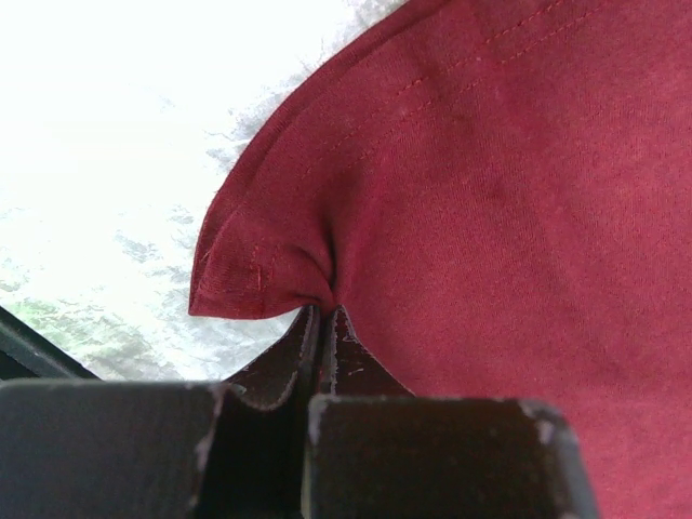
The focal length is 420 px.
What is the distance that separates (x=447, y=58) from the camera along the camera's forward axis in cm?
11.3

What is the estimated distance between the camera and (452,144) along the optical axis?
125 mm

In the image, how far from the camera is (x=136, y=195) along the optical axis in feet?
0.422

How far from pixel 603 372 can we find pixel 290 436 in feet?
0.555

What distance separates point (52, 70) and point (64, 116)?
1.2cm

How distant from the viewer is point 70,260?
0.138 m

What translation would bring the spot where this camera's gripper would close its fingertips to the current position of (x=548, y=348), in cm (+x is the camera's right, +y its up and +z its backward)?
(8.7, -1.7, -1.8)

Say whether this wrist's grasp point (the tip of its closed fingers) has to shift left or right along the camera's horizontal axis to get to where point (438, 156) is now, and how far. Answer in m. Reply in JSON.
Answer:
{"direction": "right", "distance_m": 0.034}

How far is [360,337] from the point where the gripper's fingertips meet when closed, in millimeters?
20

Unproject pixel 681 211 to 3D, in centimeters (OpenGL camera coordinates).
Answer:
(11.3, 1.7, -14.0)

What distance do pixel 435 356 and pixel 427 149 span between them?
0.270ft

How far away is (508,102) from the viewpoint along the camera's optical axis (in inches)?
4.74

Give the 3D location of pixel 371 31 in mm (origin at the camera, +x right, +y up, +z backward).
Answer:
(7, 60, -110)

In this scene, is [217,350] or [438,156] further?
[217,350]

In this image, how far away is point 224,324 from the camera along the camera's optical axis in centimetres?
15.6

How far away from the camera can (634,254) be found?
0.485 feet

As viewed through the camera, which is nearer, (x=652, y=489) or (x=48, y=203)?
(x=48, y=203)

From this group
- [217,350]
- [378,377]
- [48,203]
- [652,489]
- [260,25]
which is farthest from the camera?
[652,489]

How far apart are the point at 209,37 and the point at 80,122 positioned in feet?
0.144

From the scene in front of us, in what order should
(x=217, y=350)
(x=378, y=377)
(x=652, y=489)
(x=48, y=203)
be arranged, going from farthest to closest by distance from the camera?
(x=652, y=489) → (x=217, y=350) → (x=48, y=203) → (x=378, y=377)

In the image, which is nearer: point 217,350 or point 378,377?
point 378,377

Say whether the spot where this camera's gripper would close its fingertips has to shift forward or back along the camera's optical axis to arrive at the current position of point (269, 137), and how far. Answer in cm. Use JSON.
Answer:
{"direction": "back", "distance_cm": 2.7}

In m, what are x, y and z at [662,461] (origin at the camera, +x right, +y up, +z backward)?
(0.157, -0.098, -0.206)

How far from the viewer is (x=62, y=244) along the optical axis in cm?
13.5

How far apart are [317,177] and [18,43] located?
0.273 ft

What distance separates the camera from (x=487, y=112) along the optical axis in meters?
0.121

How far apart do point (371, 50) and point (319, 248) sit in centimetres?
6.1
